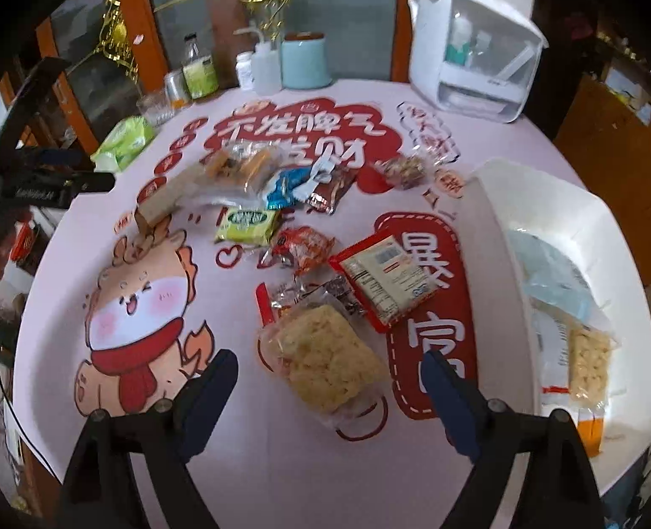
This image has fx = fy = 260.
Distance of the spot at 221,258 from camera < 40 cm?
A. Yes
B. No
A. Yes
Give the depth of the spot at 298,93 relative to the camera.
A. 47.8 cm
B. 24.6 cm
A. 47.8 cm
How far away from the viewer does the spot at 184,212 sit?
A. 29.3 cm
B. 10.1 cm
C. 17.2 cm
A. 29.3 cm
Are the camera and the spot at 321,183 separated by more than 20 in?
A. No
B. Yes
A. No
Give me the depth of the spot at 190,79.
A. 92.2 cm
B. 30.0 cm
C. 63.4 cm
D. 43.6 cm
D. 43.6 cm
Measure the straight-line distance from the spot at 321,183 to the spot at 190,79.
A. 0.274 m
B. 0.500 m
B. 0.500 m
